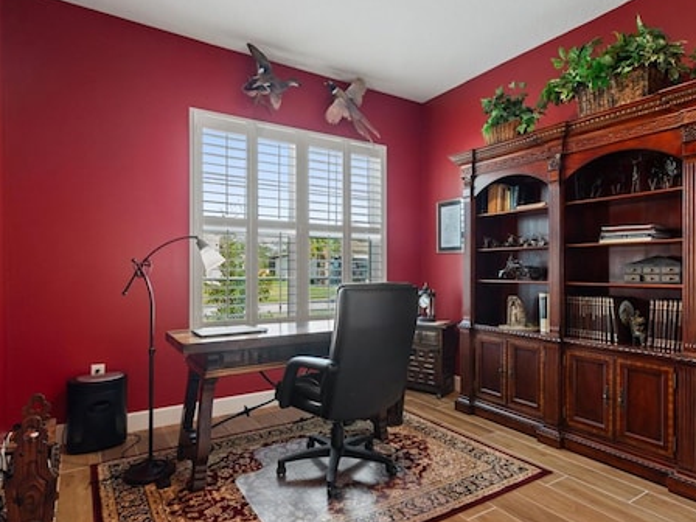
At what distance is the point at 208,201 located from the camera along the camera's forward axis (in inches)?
146

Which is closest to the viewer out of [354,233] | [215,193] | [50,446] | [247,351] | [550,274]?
[50,446]

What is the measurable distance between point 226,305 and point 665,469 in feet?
10.4

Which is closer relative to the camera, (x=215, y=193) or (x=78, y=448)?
(x=78, y=448)

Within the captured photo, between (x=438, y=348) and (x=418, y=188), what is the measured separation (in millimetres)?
1801

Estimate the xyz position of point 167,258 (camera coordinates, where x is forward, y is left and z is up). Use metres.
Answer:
(3.54, 1.40, 0.02)

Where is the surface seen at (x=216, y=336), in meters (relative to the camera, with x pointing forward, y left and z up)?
(2.57, 0.74, -0.43)

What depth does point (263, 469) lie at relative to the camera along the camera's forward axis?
2685 millimetres

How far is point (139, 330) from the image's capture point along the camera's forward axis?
342 cm

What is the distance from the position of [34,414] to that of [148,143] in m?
2.10

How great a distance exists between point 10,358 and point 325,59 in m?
3.29

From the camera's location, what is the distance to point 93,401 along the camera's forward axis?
2996 mm

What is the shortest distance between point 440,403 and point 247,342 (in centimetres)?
218

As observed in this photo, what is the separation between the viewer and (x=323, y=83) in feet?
14.0

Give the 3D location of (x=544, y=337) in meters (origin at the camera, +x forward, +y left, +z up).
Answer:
(3.06, -1.38, -0.54)

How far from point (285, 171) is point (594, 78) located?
8.29ft

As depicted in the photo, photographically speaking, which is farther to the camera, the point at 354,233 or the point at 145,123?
the point at 354,233

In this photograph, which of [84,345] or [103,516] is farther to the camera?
[84,345]

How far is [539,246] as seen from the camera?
3320 millimetres

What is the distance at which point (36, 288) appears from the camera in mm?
3115

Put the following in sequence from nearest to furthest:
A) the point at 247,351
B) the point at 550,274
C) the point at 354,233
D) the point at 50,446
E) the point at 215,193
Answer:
the point at 50,446 < the point at 247,351 < the point at 550,274 < the point at 215,193 < the point at 354,233

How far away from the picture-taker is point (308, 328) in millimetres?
2871

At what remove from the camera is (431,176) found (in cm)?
484
